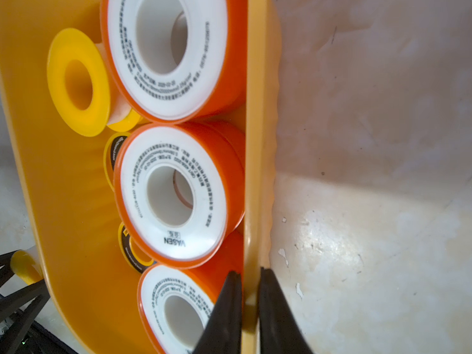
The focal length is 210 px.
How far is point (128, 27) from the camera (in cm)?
10.3
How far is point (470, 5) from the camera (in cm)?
9.1
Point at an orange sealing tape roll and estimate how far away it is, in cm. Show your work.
Position in the image: (179, 170)
Edges: (176, 125), (182, 268)
Span in pixels = sqrt((182 - 176)^2 + (268 - 125)^2) = 143 px
Real span ≈ 7.1 cm
Depth = focal length * real span / span in pixels = 210 * 7.1 / 143 = 10.4 cm
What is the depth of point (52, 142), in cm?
15.2
